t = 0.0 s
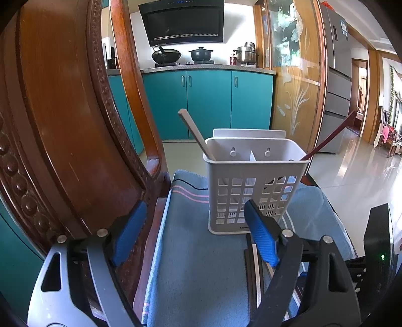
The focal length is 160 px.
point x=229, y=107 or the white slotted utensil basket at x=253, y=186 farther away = point x=229, y=107
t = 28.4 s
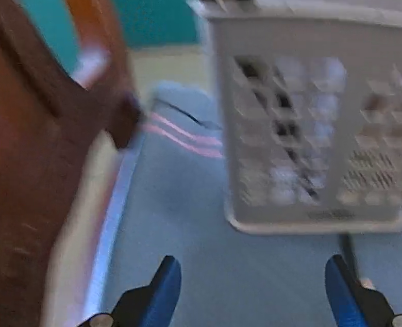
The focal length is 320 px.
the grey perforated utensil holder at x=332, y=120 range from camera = 0.13 m
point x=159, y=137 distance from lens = 0.28 m
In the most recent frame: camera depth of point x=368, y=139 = 0.14 m
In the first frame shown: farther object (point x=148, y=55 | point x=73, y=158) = point x=148, y=55
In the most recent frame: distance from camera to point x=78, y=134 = 0.21 m
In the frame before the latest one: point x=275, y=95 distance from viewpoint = 1.35 m
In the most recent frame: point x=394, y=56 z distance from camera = 0.11 m
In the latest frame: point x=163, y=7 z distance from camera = 1.38 m
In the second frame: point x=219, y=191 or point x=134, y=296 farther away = point x=219, y=191
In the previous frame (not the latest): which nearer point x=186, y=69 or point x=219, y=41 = point x=186, y=69
